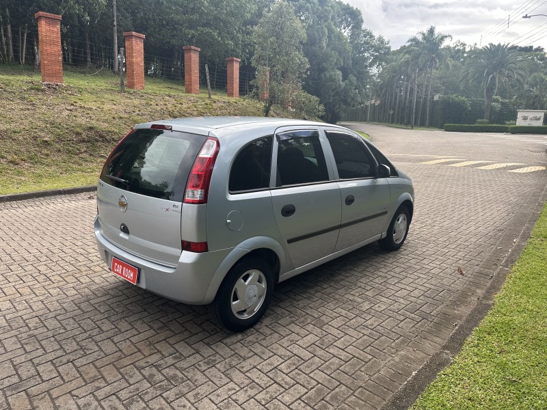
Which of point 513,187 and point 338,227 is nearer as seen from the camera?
point 338,227

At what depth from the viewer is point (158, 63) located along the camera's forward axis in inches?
1210

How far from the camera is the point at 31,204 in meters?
7.87

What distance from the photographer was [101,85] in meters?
16.8

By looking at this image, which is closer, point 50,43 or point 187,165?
point 187,165

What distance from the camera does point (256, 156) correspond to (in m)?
3.61

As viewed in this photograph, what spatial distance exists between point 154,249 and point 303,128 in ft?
6.35

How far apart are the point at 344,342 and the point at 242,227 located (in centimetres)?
132

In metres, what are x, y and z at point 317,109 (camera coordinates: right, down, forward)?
(2.60, -5.63, 24.22)

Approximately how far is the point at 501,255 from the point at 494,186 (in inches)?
259

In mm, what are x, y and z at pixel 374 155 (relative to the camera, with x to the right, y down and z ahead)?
(1283, -631, 5219)

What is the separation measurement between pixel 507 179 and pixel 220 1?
25275 mm

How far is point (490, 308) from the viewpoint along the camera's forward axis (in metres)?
4.00

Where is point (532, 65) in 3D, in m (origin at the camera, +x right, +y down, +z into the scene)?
(41.20, -22.09, 65.12)

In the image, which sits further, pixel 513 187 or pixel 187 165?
pixel 513 187

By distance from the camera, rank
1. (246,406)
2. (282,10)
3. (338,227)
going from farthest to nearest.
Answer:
(282,10)
(338,227)
(246,406)

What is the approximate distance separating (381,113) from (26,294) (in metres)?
79.5

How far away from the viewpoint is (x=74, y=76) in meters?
19.9

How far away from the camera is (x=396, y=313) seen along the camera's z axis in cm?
404

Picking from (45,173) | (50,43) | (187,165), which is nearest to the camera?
(187,165)

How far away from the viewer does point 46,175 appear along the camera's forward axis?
9.86m

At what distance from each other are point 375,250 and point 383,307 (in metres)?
1.79

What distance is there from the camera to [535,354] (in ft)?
10.6
